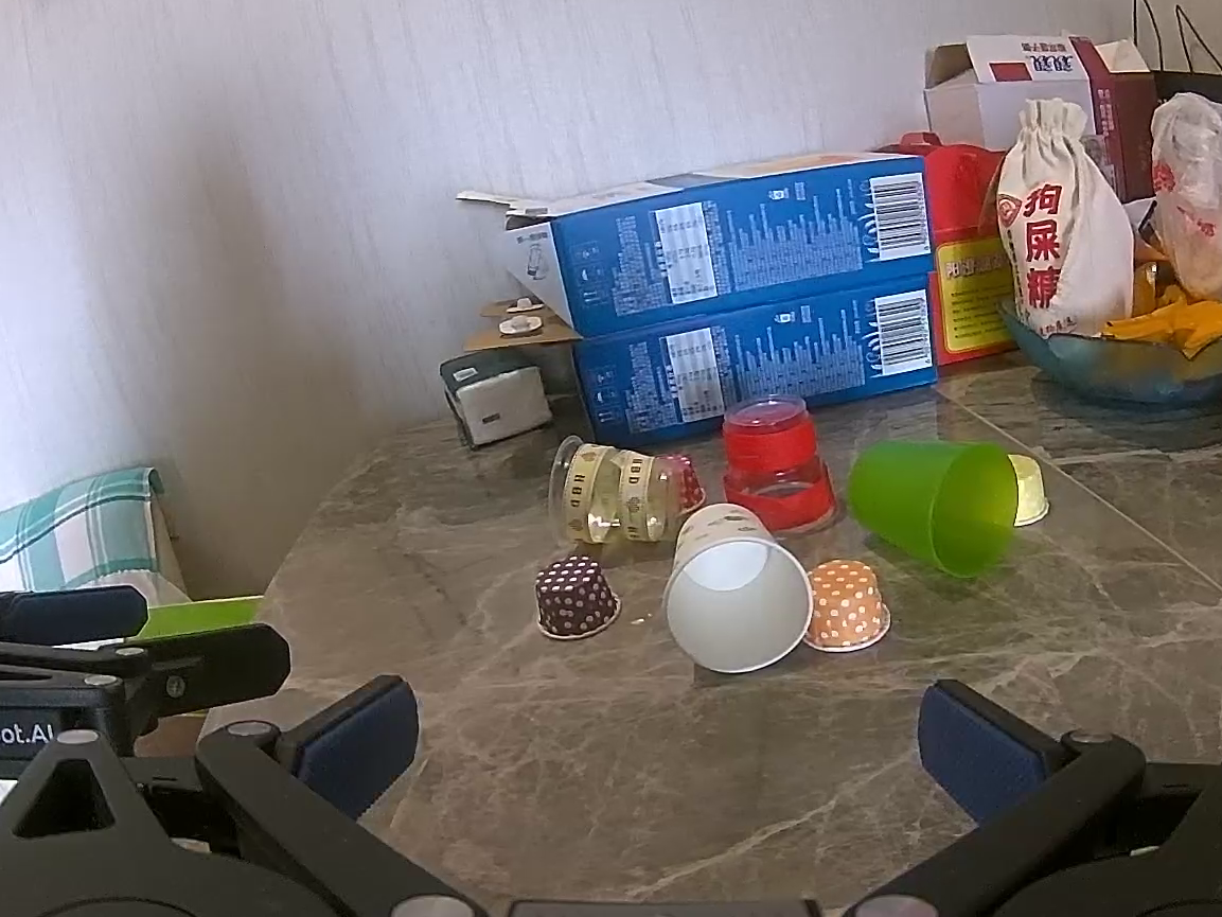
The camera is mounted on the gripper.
the white paper cup @ (735, 600) range from camera: 37 cm
the dark dotted cup @ (576, 598) width, estimated: 5 cm
required jaw opening for the green plastic cup @ (934, 505): 7 cm
depth to the orange dotted cup @ (849, 605): 38 cm
the white paper cup @ (735, 600) ↔ the dark dotted cup @ (576, 598) distance: 10 cm
farther target (the grey marble worktop, the dark dotted cup @ (576, 598)): the dark dotted cup
